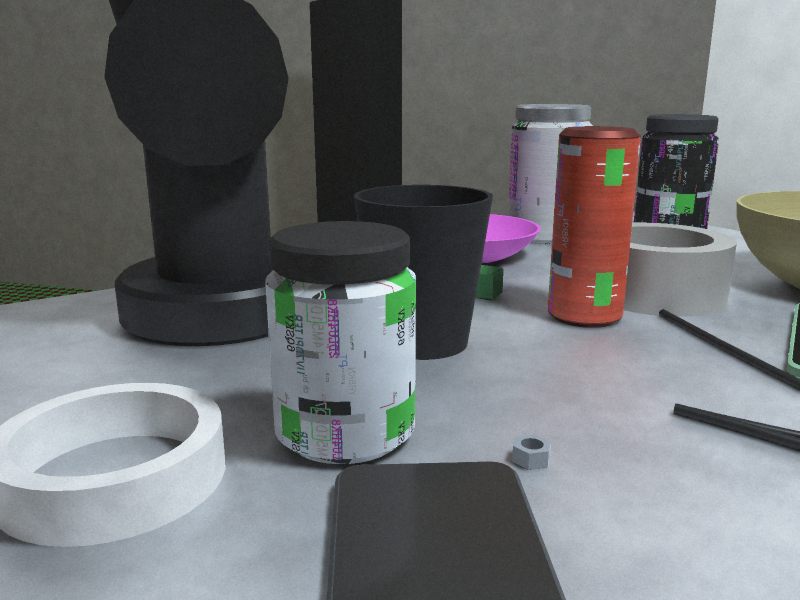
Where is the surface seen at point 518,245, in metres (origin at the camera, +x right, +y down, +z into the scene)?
(0.107, -0.049, 0.641)

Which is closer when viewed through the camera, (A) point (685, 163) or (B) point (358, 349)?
(B) point (358, 349)

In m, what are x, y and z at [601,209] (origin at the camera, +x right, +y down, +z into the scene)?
(0.132, -0.059, 0.465)

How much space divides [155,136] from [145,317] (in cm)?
11.7

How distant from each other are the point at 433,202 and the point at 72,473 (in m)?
0.27

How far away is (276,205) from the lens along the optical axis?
3338 millimetres

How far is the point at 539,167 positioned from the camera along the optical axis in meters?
0.71

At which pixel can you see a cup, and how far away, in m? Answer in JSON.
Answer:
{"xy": [436, 255], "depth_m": 0.410}

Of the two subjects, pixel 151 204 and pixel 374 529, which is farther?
pixel 151 204

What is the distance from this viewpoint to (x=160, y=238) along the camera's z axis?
0.48m

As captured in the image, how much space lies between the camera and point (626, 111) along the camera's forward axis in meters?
2.83

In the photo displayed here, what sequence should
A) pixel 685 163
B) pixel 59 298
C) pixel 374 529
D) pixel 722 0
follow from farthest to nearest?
pixel 722 0, pixel 685 163, pixel 59 298, pixel 374 529

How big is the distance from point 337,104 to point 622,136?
5.655ft

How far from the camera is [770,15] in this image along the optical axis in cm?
86.1

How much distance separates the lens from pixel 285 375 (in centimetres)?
31.2

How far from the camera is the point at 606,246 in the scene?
47.3 centimetres

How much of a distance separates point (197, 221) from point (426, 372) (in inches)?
7.09

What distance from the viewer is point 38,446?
1.041 ft
